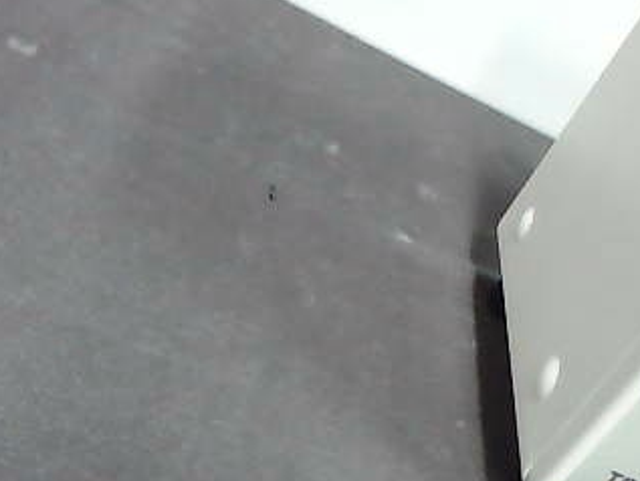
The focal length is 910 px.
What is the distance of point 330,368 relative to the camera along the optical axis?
398 mm

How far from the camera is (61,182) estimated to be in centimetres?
42.0

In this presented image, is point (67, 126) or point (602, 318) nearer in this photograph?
point (602, 318)

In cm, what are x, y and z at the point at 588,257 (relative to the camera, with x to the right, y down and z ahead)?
(11.3, 0.7, 37.7)

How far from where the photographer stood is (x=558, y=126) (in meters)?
0.737

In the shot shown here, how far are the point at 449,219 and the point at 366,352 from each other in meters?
0.167

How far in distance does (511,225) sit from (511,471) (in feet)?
0.483

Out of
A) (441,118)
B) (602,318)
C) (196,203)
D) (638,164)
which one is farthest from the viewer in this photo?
(441,118)

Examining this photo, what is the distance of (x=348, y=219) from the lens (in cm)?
50.7

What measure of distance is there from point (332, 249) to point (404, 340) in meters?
0.066

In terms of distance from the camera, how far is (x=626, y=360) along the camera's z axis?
0.312 metres

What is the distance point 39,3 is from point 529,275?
0.313m

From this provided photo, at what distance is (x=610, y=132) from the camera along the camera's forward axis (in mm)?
414

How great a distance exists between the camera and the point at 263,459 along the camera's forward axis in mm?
340

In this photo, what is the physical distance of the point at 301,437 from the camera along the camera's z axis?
0.357 m

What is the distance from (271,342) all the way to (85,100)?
0.172 metres

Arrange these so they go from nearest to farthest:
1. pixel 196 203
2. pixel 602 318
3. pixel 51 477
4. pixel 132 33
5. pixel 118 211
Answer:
pixel 51 477
pixel 602 318
pixel 118 211
pixel 196 203
pixel 132 33

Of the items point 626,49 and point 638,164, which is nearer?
point 638,164

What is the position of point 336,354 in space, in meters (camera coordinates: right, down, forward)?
(0.007, 0.051, 0.407)

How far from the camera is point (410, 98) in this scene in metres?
0.682

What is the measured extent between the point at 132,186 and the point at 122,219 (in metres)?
0.028

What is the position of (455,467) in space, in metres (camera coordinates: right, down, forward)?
(0.057, 0.097, 0.381)

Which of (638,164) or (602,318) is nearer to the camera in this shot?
(602,318)
